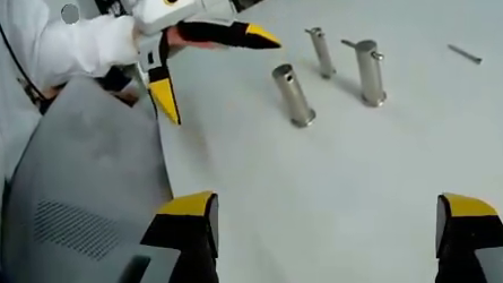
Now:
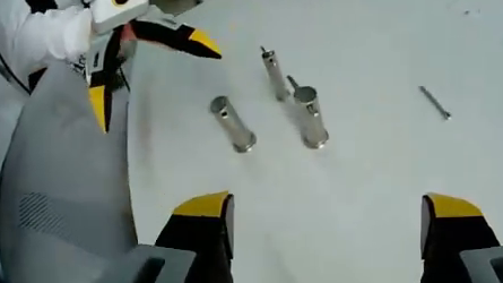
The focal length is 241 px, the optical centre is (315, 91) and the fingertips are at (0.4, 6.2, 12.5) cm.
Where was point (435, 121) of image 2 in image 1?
[469, 67]
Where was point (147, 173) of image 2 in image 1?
[203, 164]
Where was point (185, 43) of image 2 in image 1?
[241, 38]
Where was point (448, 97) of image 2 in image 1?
[474, 47]
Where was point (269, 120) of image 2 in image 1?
[323, 92]
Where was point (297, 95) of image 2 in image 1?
[358, 47]
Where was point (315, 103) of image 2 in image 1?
[377, 50]
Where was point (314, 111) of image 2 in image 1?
[378, 56]
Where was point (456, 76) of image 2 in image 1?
[473, 33]
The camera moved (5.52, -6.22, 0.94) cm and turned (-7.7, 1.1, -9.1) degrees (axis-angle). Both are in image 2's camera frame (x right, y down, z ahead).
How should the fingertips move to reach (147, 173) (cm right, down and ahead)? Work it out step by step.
Match in image 1: (203, 164)
Lens distortion: too large to triangulate
Depth ≈ 22.5 cm
Right of the camera ≈ -20.2 cm
Down from the camera ≈ 9.8 cm
From the fingertips = (right, down, depth) − fingertips = (-20.2, 9.8, 22.5) − (0.4, 6.2, 12.5) = (-20.6, 3.6, 10.0) cm
Would the fingertips close on that exact spot? no
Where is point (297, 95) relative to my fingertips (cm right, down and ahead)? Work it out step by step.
Match in image 1: (358, 47)
Lens distortion: small
Without the rotation = (358, 47) rotated by (7.7, -1.1, 9.1) degrees = (364, 20)
Shift in y = 20 − 95 = -75 px
Pixels from centre = 20 − 91 = -71 px
Depth = (focal length × move down − pixels from centre × move ahead) / shift = (241 × (-6.22) − (-71) × 0.94) / (-75) = (-1499.02 − (-66.74)) / (-75) = -1432.28 / (-75) = 19.1 cm
Right of the camera = (x − centre x) × depth / focal length = (297 − 315) × 19.1 / 241 = -1.4 cm
Down from the camera = (y − centre y) × depth / focal length = (95 − 91) × 19.1 / 241 = 0.3 cm
From the fingertips = (right, down, depth) − fingertips = (-1.4, 0.3, 19.1) − (0.4, 6.2, 12.5) = (-1.8, -5.9, 6.6) cm
Would the fingertips close on that exact spot? no
